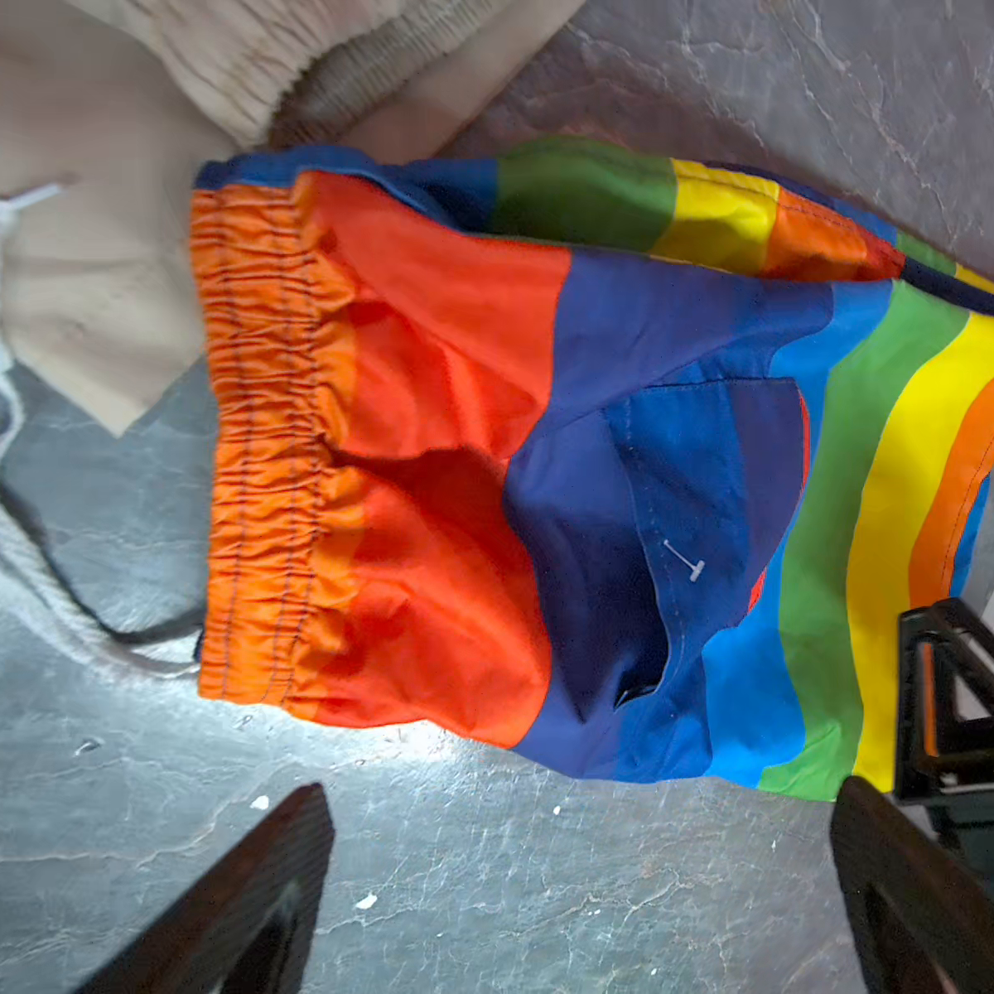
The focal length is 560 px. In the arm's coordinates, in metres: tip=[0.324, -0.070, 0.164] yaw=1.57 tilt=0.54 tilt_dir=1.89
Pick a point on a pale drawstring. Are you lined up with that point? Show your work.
Pale drawstring: at (3, 557)
Where the gripper would land: (425, 592)
Offset right in the image ≈ -0.109 m
Offset up in the image ≈ 0.009 m
Image right, in the arm's axes = (cos(yaw), sin(yaw)) = (cos(1.57), sin(1.57)) = (0.001, 1.000)
Image up, in the arm's axes = (-sin(yaw), cos(yaw)) = (-1.000, 0.001)
Move = offset right * image right + offset up * image up = -0.109 * (0.001, 1.000) + 0.009 * (-1.000, 0.001) = (-0.009, -0.109) m
Goal = tip + move = (0.324, -0.070) + (-0.009, -0.109) = (0.315, -0.179) m
Distance to move = sqrt((-0.009)^2 + (-0.109)^2) = 0.109 m
Lined up (within 0.02 m)? 0.109 >= 0.02, so no
